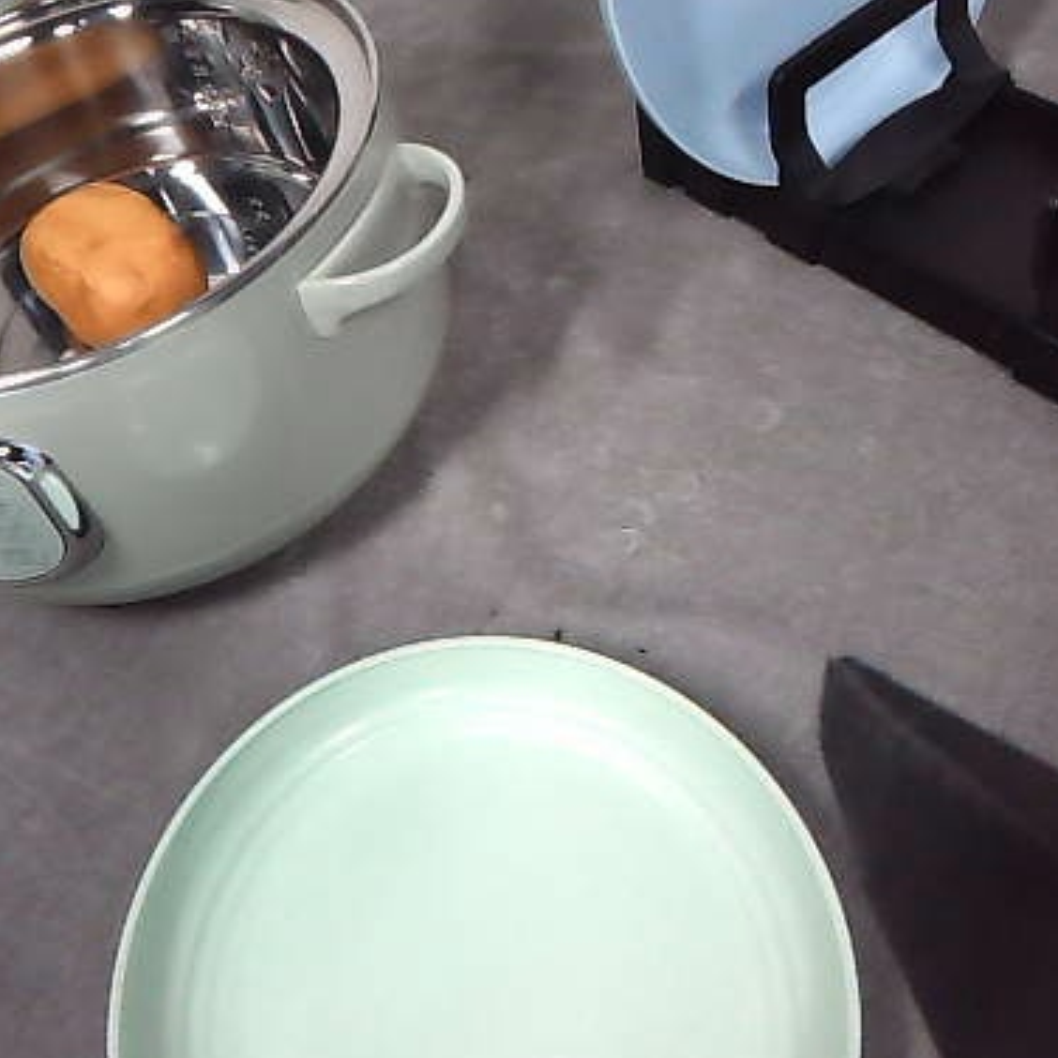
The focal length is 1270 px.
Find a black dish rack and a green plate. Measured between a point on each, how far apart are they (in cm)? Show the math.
Black dish rack: pixel (1039, 232), depth ~ 41.6 cm
Green plate: pixel (482, 859), depth ~ 38.1 cm
Offset in the image plane ~ 26.6 cm
Depth offset = 41.6 - 38.1 = 3.5 cm
Total distance = sqrt(offset in the image plane**2 + depth offset**2) = sqrt(26.6**2 + 3.5**2) = 26.8 cm
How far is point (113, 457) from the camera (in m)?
0.399
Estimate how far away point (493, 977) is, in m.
0.359
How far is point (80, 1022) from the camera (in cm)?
38.4
